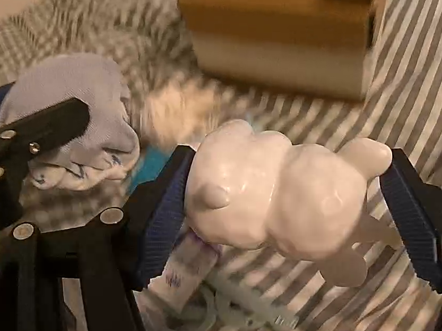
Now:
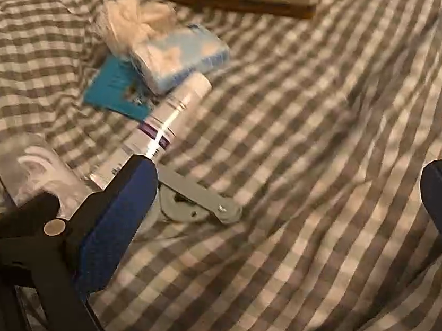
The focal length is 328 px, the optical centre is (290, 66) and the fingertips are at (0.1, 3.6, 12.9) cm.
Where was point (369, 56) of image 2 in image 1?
[420, 151]
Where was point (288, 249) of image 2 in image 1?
out of view
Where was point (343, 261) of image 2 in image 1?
out of view
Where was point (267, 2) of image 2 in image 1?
[317, 88]
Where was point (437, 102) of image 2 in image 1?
out of view
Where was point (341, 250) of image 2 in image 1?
out of view
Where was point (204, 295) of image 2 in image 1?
out of view
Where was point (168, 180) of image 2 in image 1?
[222, 286]
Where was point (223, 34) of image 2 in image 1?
[271, 124]
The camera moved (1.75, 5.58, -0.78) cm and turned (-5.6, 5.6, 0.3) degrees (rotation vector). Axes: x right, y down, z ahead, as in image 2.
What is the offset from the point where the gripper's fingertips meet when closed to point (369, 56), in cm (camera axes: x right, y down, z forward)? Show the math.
Same point in image 1: (420, 151)
Lens distortion: too large to triangulate
Depth by eye: about 28.8 cm
Right of the camera: about 7.1 cm
Down from the camera: about -0.9 cm
Offset = (right, down, depth) - fingertips = (7.1, -0.9, 28.8) - (0.1, 3.6, 12.9) = (7.0, -4.5, 15.9) cm
Is that point where the fingertips would close? no
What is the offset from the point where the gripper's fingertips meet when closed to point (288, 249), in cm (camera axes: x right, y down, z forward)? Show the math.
Same point in image 1: out of view, so can't triangulate
Depth by eye: about 17.5 cm
Right of the camera: about -0.1 cm
Down from the camera: about 11.0 cm
Offset = (right, down, depth) - fingertips = (-0.1, 11.0, 17.5) - (0.1, 3.6, 12.9) = (-0.2, 7.4, 4.6) cm
Is that point where the fingertips would close? no
